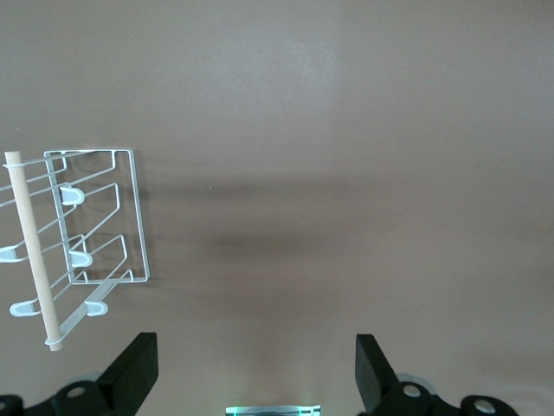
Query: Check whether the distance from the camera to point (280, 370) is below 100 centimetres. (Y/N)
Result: Y.
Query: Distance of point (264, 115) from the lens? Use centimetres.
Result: 51.4 centimetres.
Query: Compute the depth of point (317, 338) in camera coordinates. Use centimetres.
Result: 63.8 centimetres.
